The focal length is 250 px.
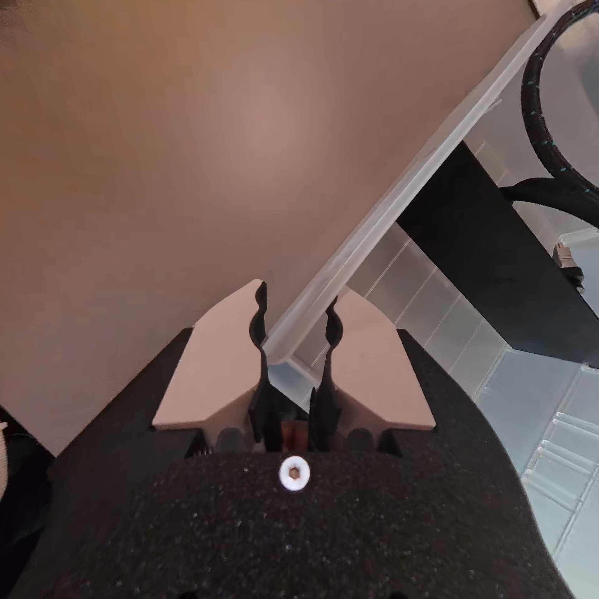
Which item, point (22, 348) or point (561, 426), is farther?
point (561, 426)

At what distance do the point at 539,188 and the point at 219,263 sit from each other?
21.1 cm

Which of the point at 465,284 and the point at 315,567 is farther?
the point at 465,284

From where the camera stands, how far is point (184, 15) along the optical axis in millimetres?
168

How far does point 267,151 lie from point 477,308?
22.6cm

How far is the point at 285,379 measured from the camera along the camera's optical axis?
0.469 feet

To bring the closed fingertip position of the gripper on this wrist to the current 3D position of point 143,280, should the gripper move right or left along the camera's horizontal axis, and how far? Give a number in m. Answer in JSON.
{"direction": "left", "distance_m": 0.098}

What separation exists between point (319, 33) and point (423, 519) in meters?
0.285

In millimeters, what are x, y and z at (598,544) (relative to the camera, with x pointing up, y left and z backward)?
(-149, -181, -152)

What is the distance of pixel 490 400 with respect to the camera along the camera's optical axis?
23.6 cm

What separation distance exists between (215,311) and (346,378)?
0.191ft

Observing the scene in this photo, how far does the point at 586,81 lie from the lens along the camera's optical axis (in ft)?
0.889

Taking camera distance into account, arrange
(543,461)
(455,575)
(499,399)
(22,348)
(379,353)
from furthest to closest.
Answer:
(499,399) → (543,461) → (22,348) → (379,353) → (455,575)

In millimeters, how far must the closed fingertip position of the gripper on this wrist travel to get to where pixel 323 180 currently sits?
99

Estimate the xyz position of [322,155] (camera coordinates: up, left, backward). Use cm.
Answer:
(11.1, -1.8, -19.3)

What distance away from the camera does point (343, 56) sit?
19.8 centimetres

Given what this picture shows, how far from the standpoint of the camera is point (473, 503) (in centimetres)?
4.9

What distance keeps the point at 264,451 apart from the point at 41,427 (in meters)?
0.130

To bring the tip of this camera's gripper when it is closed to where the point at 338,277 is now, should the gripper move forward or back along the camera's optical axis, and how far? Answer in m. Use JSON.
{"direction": "back", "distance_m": 0.035}

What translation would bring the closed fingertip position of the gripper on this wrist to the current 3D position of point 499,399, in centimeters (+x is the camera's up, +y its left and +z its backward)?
(-10.1, -18.8, -8.9)

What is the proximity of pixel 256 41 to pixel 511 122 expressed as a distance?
248mm

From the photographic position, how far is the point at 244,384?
0.238 ft

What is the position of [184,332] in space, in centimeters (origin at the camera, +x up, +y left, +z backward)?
(-1.2, 4.2, -9.2)

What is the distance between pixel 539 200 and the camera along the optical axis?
16.1cm

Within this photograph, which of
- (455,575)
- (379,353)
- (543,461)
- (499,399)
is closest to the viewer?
(455,575)

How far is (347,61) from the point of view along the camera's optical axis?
199 mm

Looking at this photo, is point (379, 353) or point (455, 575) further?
point (379, 353)
